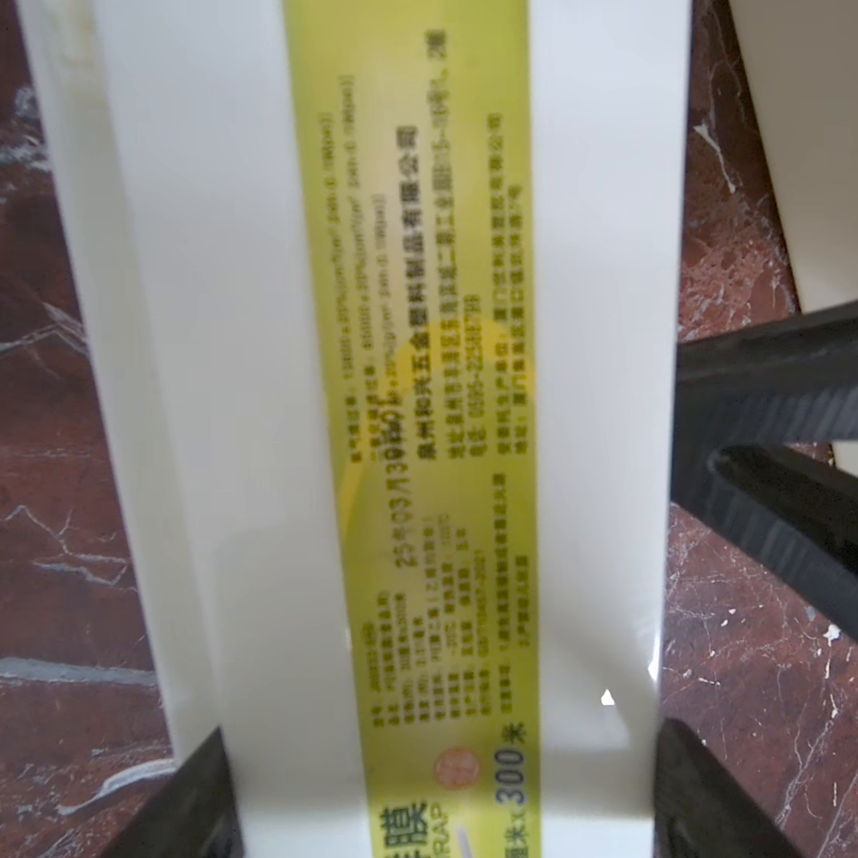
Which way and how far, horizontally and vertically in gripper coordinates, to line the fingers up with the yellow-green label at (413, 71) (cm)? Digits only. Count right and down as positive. -0.5, -9.9
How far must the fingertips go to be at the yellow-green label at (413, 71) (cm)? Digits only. 10.0
